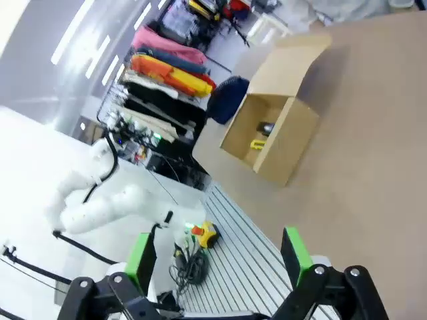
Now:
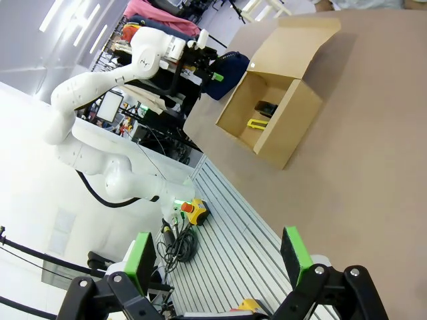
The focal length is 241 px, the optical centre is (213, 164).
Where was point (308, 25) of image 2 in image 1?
[301, 43]
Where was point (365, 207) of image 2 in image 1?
[363, 215]
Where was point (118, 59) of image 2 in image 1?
[128, 89]
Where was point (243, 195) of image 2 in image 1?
[248, 214]
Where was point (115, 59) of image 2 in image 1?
[125, 89]
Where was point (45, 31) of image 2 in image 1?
[57, 63]
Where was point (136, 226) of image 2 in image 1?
hidden
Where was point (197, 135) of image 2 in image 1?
[205, 159]
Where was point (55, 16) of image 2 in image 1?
[66, 47]
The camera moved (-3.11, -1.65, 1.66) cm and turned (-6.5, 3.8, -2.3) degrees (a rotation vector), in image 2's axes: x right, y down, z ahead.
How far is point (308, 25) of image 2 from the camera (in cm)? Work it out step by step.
Match in image 1: (301, 43)
Lens distortion: too large to triangulate
Depth ≈ 50.8 cm
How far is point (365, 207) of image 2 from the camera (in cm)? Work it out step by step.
Match in image 1: (363, 215)
Lens distortion: too large to triangulate
Depth ≈ 33.3 cm
